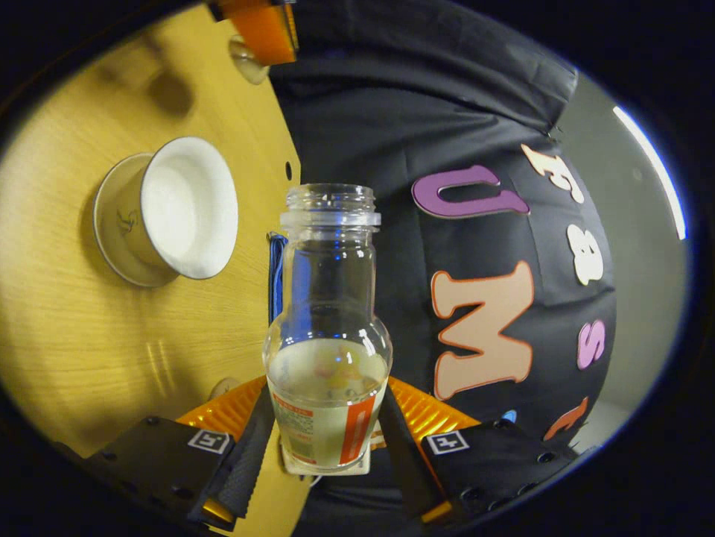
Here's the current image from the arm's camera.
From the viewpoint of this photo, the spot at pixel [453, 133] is 701 millimetres away.
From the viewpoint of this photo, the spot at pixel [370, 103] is 618 millimetres away.
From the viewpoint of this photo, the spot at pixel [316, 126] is 663 millimetres away.
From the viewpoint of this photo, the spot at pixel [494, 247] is 593 millimetres away.
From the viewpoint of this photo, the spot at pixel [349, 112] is 635 millimetres away.
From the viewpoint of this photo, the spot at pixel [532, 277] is 573 millimetres away.
